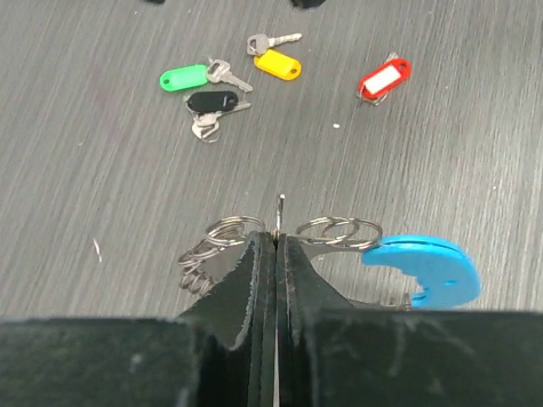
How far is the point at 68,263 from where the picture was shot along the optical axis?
411 mm

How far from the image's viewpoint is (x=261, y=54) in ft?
1.35

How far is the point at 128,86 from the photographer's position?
1.468ft

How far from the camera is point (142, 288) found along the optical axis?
0.39 metres

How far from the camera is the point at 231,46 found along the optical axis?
429 millimetres

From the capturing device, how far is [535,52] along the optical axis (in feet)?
1.16

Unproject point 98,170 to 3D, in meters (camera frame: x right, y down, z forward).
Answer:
(-0.164, -0.031, 0.429)

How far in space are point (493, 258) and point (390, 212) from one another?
81mm

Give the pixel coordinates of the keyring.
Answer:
[338, 230]

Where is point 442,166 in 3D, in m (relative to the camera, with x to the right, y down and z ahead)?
(0.135, -0.029, 0.348)

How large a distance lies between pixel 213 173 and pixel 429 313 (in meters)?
0.37

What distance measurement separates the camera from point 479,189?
336 mm

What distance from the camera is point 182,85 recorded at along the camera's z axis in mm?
422

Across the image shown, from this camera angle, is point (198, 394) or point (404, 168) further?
point (404, 168)

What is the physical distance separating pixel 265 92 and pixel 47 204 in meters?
0.23

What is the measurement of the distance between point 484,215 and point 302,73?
0.20m

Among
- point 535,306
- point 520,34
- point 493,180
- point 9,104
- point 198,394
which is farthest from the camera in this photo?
point 9,104

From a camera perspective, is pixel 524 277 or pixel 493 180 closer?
pixel 524 277
